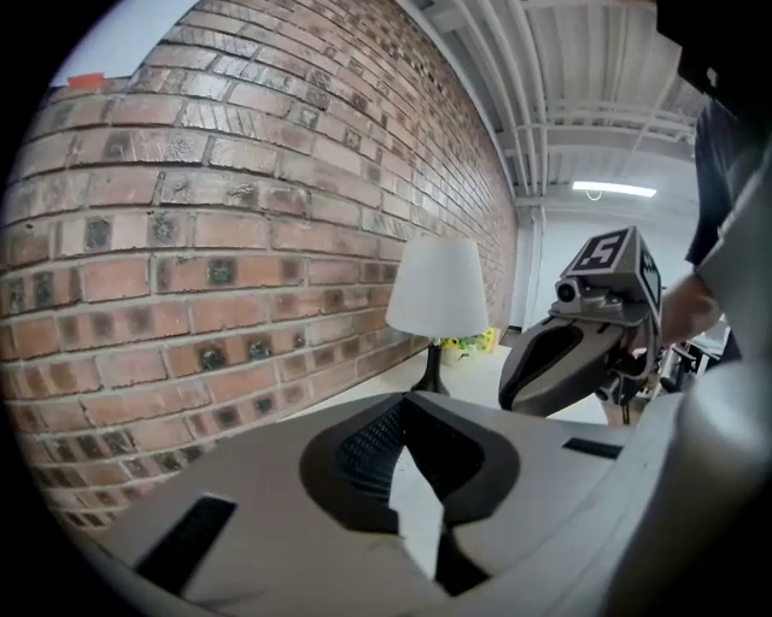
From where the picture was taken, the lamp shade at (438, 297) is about 28.6 centimetres away.
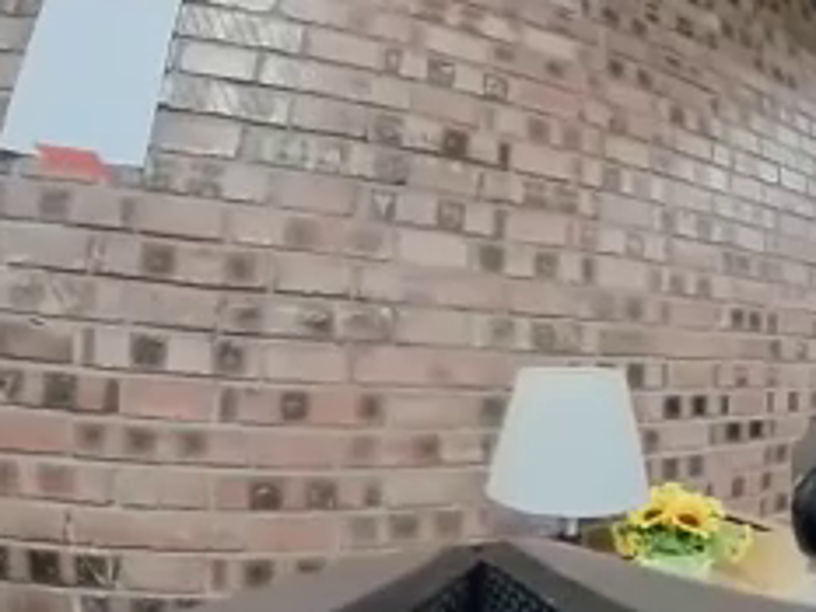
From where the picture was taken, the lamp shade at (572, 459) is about 59.2 centimetres away.
